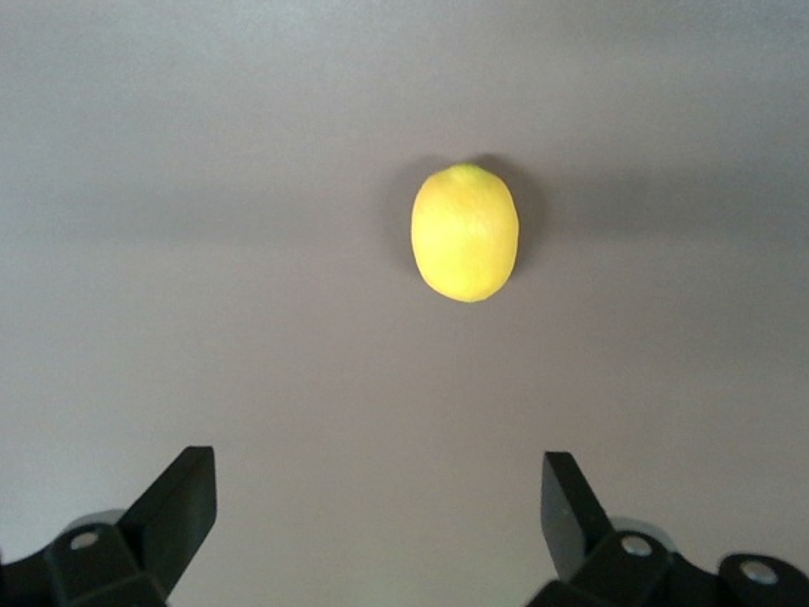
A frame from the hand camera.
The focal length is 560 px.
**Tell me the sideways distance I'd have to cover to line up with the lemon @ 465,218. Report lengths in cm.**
3.7 to the right

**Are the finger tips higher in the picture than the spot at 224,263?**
no

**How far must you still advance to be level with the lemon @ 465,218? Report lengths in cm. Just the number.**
13.9

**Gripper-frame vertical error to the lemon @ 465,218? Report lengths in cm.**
7.7 up

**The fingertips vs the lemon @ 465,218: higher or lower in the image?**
lower

